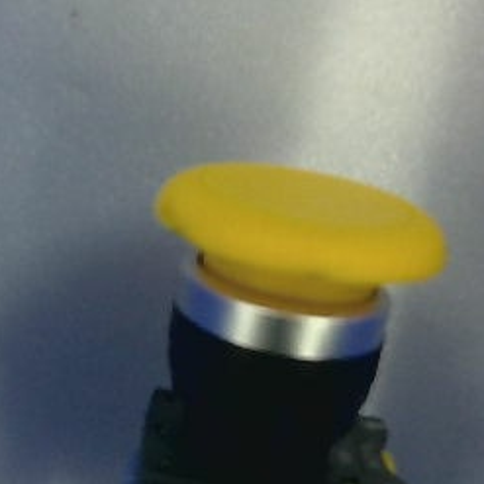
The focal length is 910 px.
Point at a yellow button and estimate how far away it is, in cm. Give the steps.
Position in the image: (283, 234)
Endpoints: (159, 218), (442, 259)
Span in the image = √((442 - 159)² + (259 - 218)²) = 286 px
True span ≈ 4.5 cm
Depth = focal length · true span / span in the image = 910 · 4.5 / 286 = 14.3 cm
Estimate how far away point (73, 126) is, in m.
0.182
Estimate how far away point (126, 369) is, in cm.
19.2
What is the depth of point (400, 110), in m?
0.174
